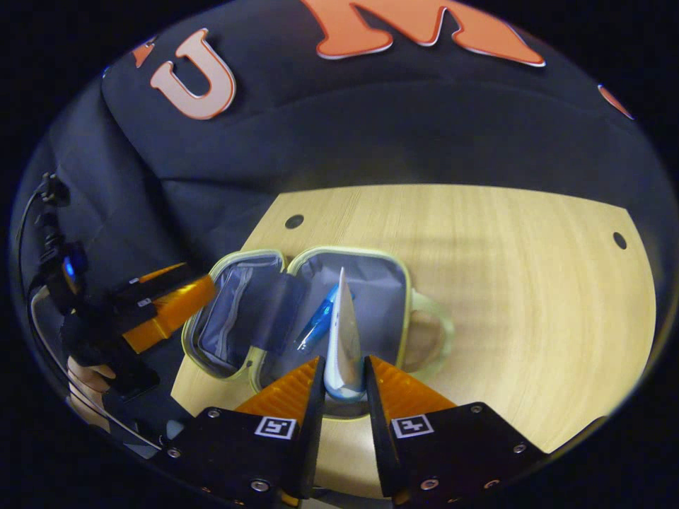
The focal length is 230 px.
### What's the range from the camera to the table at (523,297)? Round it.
Looks like 29 cm.

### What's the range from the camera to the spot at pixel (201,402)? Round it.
Looks like 32 cm.

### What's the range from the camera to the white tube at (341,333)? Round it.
Looks like 13 cm.

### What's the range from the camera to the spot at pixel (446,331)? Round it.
Looks like 31 cm.

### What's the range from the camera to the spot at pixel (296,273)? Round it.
Looks like 40 cm.

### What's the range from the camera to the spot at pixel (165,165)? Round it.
Looks like 55 cm.

